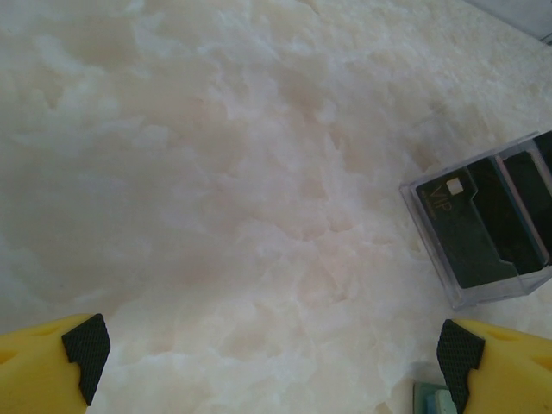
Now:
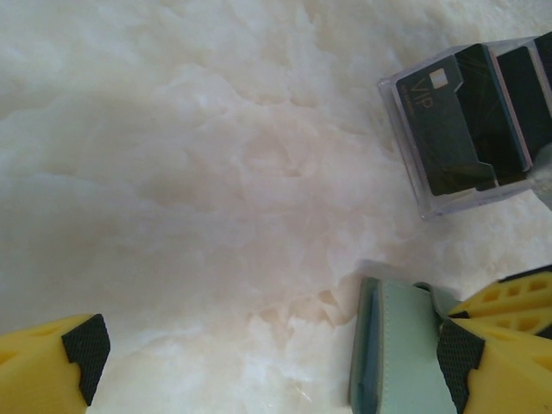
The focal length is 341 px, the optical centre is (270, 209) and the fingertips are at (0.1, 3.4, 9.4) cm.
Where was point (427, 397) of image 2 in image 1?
out of view
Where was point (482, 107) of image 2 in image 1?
[497, 212]
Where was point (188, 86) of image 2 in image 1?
[248, 241]
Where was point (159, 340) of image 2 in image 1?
out of view
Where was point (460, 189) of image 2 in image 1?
[486, 282]
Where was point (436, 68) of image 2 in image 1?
[452, 177]
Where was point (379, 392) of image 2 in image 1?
out of view
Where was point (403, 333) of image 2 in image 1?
out of view
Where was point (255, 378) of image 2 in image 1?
out of view
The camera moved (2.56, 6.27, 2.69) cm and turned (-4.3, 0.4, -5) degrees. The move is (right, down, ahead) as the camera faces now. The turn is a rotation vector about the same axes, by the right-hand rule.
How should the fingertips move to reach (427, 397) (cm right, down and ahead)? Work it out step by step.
Same point in image 1: out of view, so can't triangulate
Depth by eye ≈ 17.8 cm
Right of the camera = (x − centre x) × depth ÷ focal length = (427 − 270) × 17.8 ÷ 341 = 8.2 cm
Down from the camera = (y − centre y) × depth ÷ focal length = (397 − 209) × 17.8 ÷ 341 = 9.8 cm
From the fingertips = (right, down, depth) − fingertips = (8.2, 9.8, 17.8) − (0.1, 3.4, 9.4) = (8.1, 6.4, 8.4) cm
Between the fingers? no
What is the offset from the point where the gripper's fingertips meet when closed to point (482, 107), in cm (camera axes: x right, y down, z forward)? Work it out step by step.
Same point in image 1: (497, 212)
Lens distortion: small
Corrected for the turn = (497, 212) rotated by (4.3, -0.4, 5) degrees = (494, 206)
Parallax in y = 206 − 107 = 99 px
Pixels from centre = 206 − 209 = -3 px
Depth = (focal length × move down − pixels from centre × move ahead) ÷ parallax = (341 × 6.27 − (-3) × 2.69) ÷ 99 = (2138.07 − (-8.07)) ÷ 99 = 2146.14 ÷ 99 = 21.7 cm
Right of the camera ≈ 13.7 cm
Down from the camera ≈ -6.6 cm
From the fingertips = (right, down, depth) − fingertips = (13.7, -6.6, 21.7) − (0.1, 3.4, 9.4) = (13.6, -10.0, 12.3) cm
Between the fingers? no
